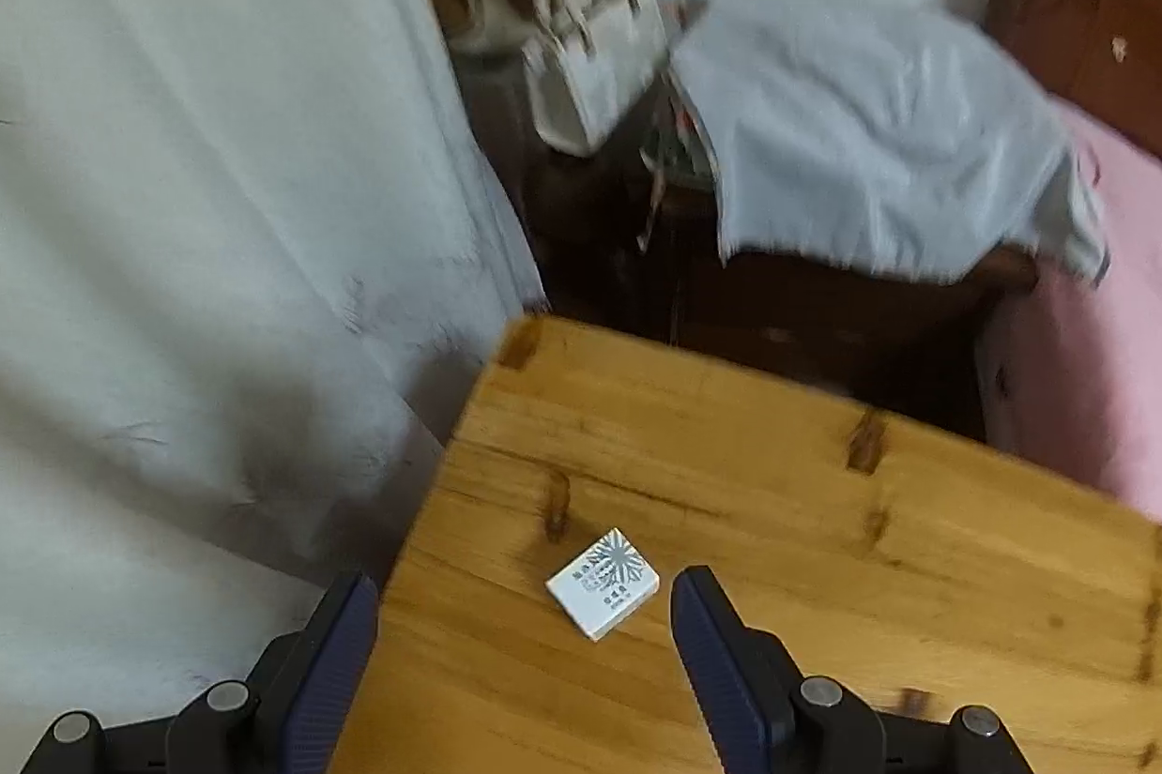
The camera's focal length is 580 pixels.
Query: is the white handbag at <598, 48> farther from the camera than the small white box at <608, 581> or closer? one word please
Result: Farther
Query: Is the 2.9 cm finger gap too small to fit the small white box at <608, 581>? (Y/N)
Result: Y
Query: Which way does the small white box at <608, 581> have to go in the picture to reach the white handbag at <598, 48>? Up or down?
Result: Up
